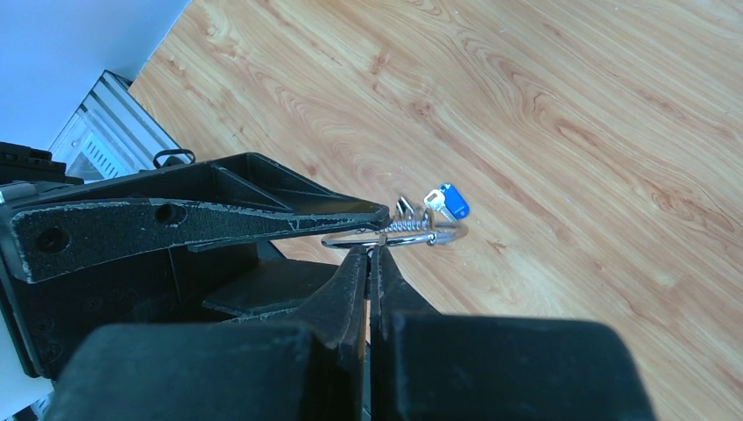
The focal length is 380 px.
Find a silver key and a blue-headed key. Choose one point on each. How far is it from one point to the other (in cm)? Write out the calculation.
Silver key: pixel (435, 201), depth: about 47.6 cm
Blue-headed key: pixel (457, 206), depth: about 46.7 cm
Offset in the image plane: about 2.8 cm
Depth offset = 47.6 - 46.7 = 0.9 cm
Total distance = sqrt(offset in the image plane^2 + depth offset^2) = sqrt(2.8^2 + 0.9^2) = 2.9 cm
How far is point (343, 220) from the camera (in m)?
0.147
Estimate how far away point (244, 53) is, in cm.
56.1
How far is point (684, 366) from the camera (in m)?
0.399
